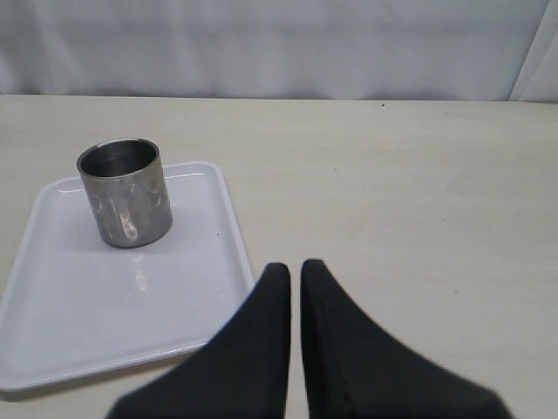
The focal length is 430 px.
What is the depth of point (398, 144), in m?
0.584
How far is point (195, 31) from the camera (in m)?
0.679
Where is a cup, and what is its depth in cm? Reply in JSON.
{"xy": [119, 189], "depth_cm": 37.7}
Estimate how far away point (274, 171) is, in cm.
52.7
